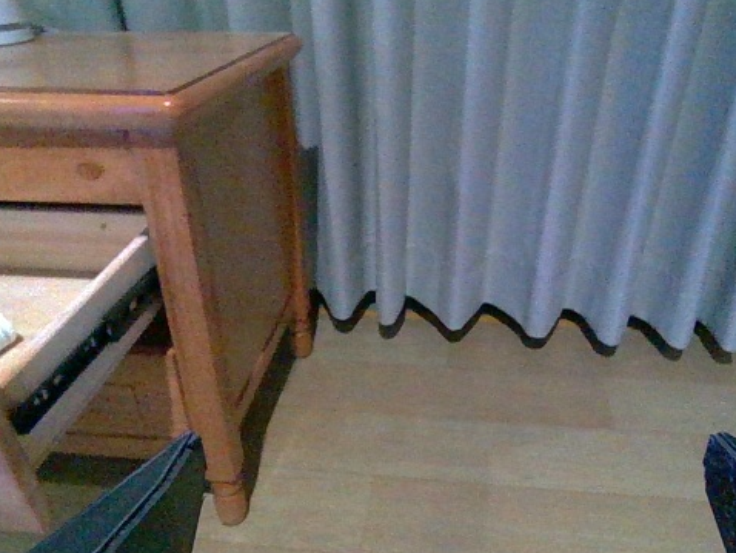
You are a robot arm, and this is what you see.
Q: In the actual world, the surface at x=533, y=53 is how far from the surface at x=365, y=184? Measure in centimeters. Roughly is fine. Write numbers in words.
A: Thirty-two centimetres.
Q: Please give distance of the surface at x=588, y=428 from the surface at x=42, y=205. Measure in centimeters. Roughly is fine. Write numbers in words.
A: Seventy-five centimetres.
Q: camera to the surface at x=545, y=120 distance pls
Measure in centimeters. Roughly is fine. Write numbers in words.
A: Ninety centimetres.
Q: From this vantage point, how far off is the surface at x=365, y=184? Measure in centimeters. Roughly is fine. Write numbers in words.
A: One hundred centimetres.
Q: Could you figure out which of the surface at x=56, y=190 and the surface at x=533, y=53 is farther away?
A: The surface at x=533, y=53.
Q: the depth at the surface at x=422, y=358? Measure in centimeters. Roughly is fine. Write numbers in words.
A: One hundred six centimetres.
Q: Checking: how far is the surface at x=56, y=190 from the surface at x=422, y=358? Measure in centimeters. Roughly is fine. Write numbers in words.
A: Sixty-six centimetres.
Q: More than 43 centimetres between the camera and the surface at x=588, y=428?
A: Yes.
